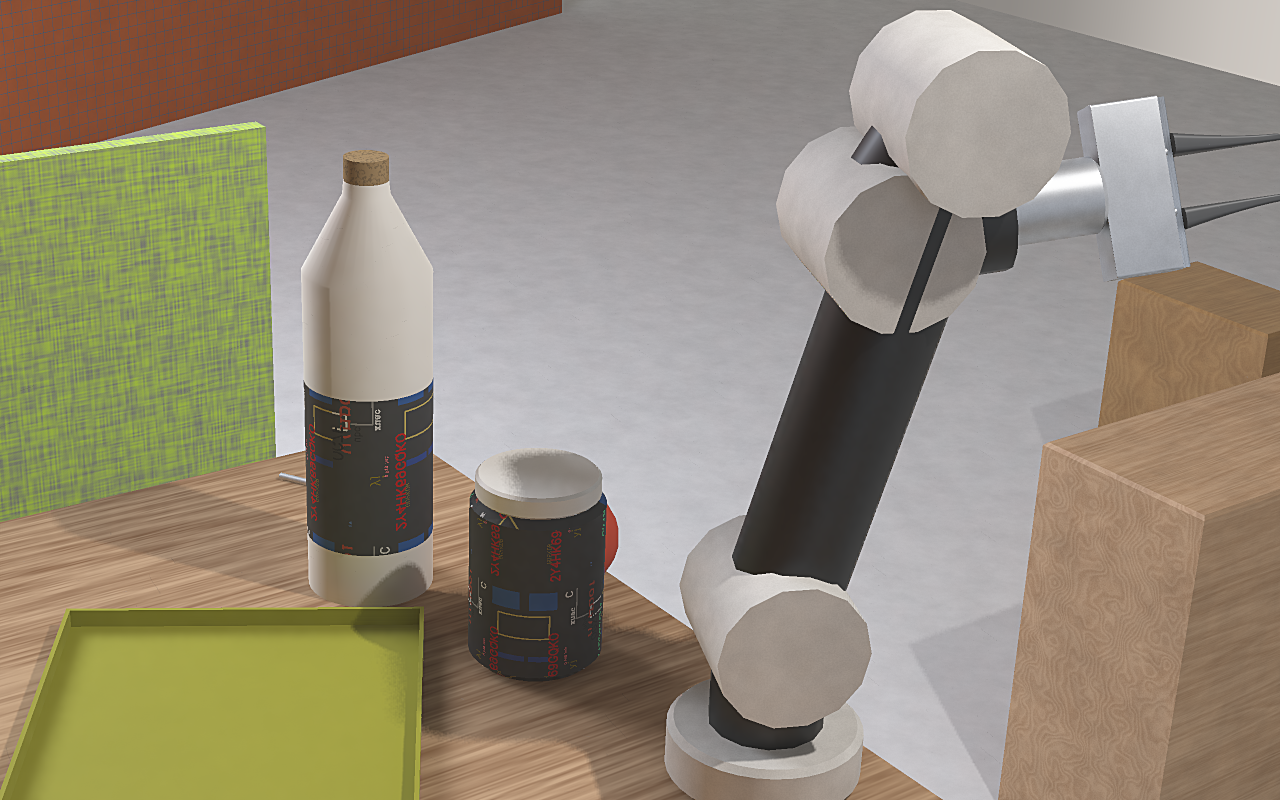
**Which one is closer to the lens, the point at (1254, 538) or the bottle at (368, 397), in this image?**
the bottle at (368, 397)

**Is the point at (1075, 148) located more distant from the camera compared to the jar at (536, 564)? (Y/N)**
Y

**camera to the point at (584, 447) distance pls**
approx. 3.35 metres

